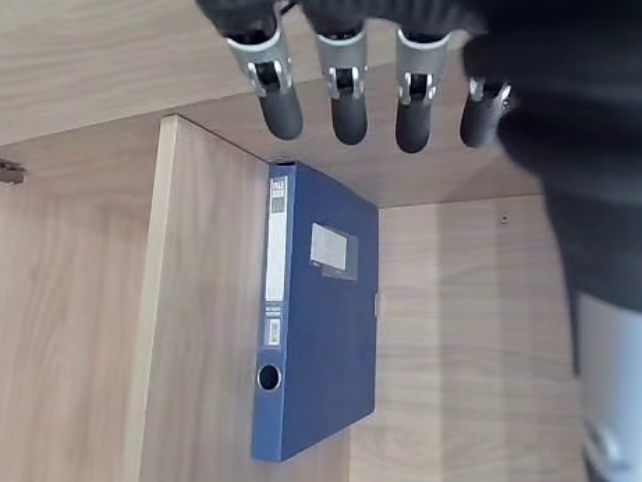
1. Of pixel (x=610, y=344) and pixel (x=21, y=426), which sits deeper in the scene? Return JSON.
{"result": "pixel (x=21, y=426)"}
2. distance from camera to pixel (x=297, y=298)? (Unit: centimeters) Return JSON.
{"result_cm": 38}
3. Depth reading at pixel (x=347, y=247)? (Unit: centimeters) Return JSON.
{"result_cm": 47}
4. what depth is pixel (x=280, y=424) at
(Unit: centimeters) Return JSON.
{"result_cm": 35}
5. What's the additional depth of pixel (x=197, y=231) compared with pixel (x=318, y=39)? (Unit: centimeters) Return JSON.
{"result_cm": 17}
6. Measure how far pixel (x=318, y=39) and pixel (x=197, y=231) are from each other. (Unit: centimeters) Return JSON.
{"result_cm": 19}
